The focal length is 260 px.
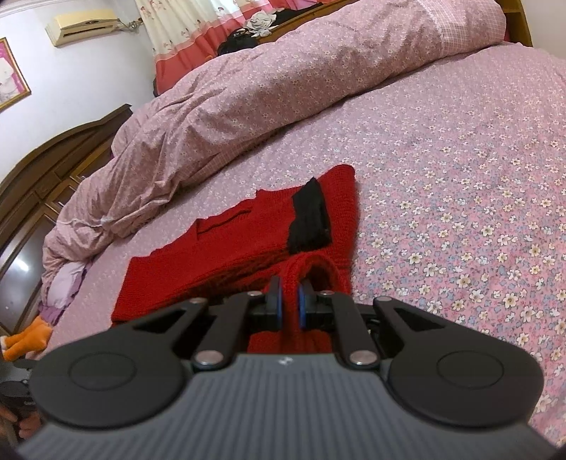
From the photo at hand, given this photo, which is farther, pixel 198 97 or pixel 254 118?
pixel 198 97

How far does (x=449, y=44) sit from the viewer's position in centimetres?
42.8

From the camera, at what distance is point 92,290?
599 mm

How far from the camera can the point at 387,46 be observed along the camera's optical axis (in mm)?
460

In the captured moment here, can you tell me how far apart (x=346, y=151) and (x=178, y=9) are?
2.755 m

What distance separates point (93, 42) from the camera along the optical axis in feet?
5.045

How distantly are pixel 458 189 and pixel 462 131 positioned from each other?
4.78 inches

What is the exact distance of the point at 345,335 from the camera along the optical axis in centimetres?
6.6

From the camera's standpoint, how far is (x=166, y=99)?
971 millimetres

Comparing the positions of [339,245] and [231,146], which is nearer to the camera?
[339,245]

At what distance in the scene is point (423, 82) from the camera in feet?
1.421

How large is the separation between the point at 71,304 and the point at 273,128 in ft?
2.769

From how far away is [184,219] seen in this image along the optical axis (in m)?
0.557

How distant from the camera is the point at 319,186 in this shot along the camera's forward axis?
30.6 centimetres

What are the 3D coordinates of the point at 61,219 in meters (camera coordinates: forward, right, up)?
(0.815, -0.957, -0.006)

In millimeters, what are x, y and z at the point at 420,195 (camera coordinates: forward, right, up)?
(253, 142, 24)

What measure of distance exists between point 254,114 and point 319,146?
0.635 feet

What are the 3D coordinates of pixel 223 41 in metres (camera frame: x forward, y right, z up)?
(2.098, -0.613, 1.719)

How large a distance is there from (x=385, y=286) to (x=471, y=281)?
0.074 meters

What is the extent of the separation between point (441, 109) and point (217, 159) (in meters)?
0.505

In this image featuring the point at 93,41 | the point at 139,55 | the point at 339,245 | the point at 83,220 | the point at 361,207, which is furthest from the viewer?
the point at 139,55

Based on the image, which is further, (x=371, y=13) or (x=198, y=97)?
(x=198, y=97)

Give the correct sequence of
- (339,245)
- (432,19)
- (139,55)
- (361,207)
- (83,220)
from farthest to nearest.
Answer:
(139,55) → (83,220) → (432,19) → (361,207) → (339,245)
